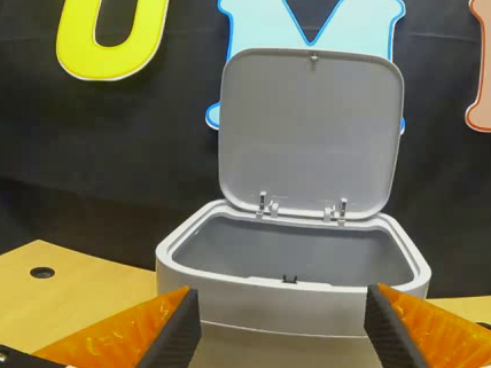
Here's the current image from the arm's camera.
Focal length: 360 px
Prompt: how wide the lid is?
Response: about 19.2 cm

